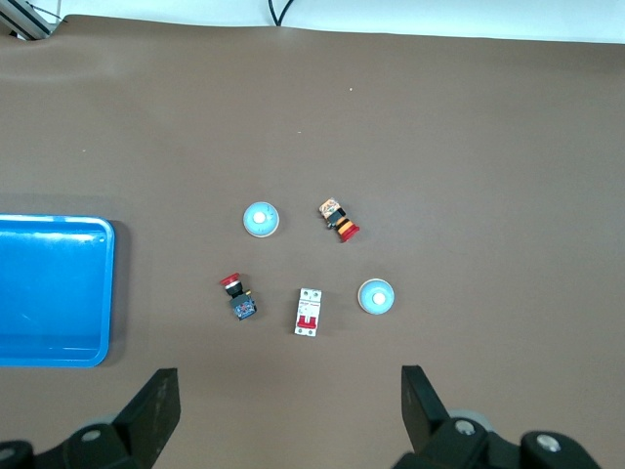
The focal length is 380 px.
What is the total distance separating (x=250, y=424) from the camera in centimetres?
67.3

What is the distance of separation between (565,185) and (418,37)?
395 mm

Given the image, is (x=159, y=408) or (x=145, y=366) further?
(x=145, y=366)

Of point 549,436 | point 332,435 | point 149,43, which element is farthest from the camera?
point 149,43

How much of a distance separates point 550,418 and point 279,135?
71.4 centimetres

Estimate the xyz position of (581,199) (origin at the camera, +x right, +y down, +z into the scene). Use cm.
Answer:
(50.0, -6.8, 70.2)

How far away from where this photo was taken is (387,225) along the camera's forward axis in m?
0.697

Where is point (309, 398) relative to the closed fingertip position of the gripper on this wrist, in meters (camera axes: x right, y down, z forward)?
(0.001, 0.232, 0.513)

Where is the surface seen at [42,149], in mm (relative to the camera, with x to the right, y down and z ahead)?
(-510, -163, 702)

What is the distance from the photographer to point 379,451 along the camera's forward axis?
671 millimetres

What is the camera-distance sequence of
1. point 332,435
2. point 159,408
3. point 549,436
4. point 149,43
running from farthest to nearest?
1. point 149,43
2. point 332,435
3. point 159,408
4. point 549,436

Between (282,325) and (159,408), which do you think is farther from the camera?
(282,325)

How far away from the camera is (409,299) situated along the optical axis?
0.689 m

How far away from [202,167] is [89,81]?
0.903 feet

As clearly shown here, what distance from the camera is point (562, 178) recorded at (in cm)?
70.4

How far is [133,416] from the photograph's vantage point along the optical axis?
0.114 m

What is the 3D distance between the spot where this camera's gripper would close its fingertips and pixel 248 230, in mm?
523

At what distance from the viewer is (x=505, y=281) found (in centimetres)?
69.1

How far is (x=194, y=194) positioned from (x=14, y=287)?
1.210ft

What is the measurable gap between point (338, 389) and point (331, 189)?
0.363 metres

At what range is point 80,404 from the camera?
0.673 m

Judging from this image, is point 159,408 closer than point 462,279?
Yes

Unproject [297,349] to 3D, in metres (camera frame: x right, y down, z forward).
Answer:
(-0.031, 0.205, 0.682)

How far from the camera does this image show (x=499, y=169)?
0.704 m

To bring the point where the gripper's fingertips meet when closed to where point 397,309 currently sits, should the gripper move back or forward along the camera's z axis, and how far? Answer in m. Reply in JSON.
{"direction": "forward", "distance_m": 0.524}

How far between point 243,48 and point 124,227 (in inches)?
15.91

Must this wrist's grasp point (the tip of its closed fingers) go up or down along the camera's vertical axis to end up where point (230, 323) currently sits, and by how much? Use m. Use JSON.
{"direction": "down", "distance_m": 0.099}
